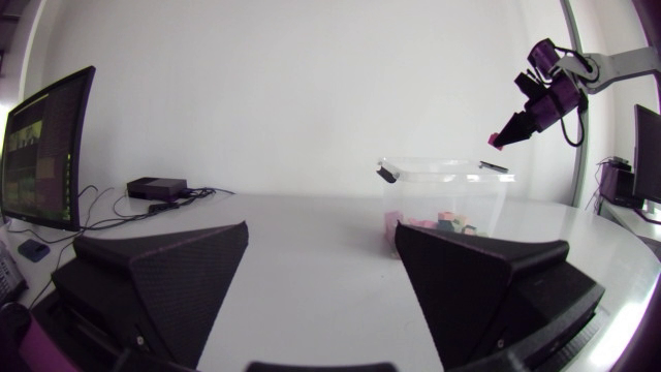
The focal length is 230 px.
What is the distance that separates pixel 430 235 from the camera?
7.5cm

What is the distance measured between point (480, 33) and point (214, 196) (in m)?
1.231

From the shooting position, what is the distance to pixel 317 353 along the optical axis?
0.210 meters

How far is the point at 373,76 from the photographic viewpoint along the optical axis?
0.736 m

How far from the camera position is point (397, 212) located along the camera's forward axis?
0.412 metres

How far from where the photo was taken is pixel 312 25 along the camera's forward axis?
2.309ft

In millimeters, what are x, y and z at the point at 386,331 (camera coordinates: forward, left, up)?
(242, -86, -211)

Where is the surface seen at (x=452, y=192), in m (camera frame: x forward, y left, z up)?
(0.363, -0.232, -0.042)

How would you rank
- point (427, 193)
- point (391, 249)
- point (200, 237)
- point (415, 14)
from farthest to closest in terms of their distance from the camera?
1. point (415, 14)
2. point (391, 249)
3. point (427, 193)
4. point (200, 237)

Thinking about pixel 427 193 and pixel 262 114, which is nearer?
pixel 427 193

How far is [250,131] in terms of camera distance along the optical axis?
0.782 metres

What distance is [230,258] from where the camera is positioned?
83 mm

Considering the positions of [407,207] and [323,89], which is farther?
[323,89]

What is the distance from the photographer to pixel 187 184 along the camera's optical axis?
825 mm

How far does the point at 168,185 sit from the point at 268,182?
1.177 ft

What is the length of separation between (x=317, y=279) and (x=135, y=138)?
97.3cm

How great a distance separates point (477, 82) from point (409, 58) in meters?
0.305
